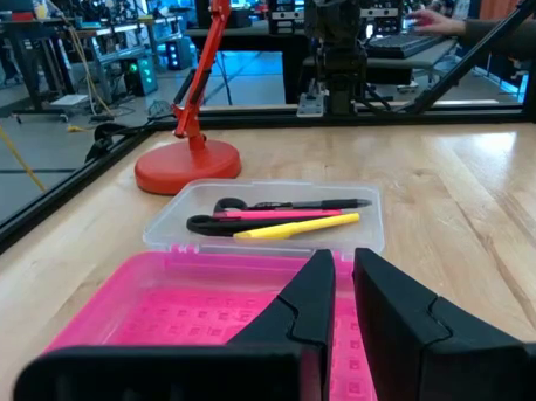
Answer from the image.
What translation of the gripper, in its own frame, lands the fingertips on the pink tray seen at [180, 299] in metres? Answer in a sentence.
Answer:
Your fingertips get to the pink tray if you move the hand 0.119 m to the left, 0.144 m down and 0.182 m forward.
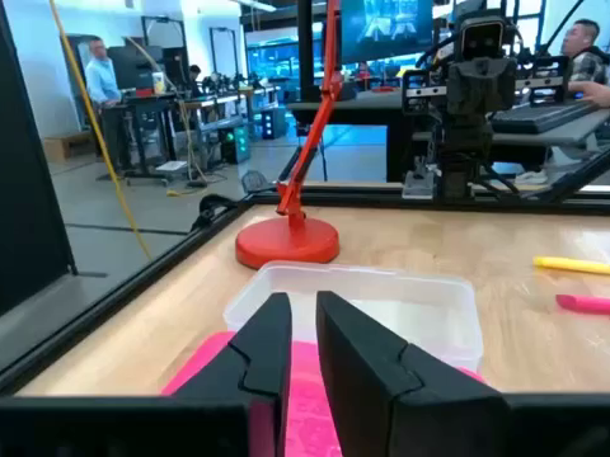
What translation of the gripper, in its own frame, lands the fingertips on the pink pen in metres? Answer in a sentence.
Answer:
Your fingertips get to the pink pen if you move the hand 0.324 m to the right, 0.153 m down and 0.263 m forward.
